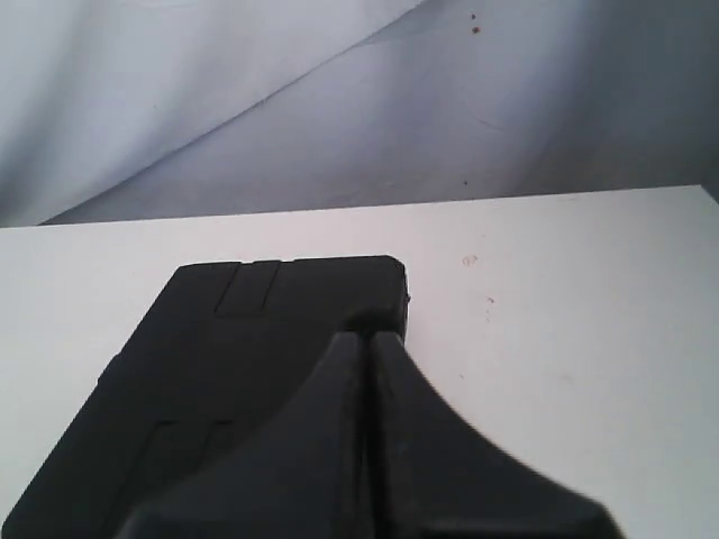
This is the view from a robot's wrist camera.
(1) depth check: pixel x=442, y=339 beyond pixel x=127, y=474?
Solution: yes
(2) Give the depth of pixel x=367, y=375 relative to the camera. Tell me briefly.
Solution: Pixel x=367, y=375 has a depth from the camera of 0.100 m.
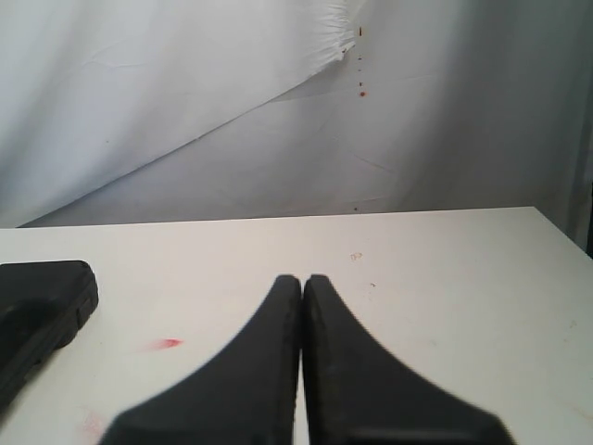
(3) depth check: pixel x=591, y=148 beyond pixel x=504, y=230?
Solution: yes
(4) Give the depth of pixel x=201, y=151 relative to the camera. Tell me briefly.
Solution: Pixel x=201, y=151 has a depth from the camera of 0.931 m.
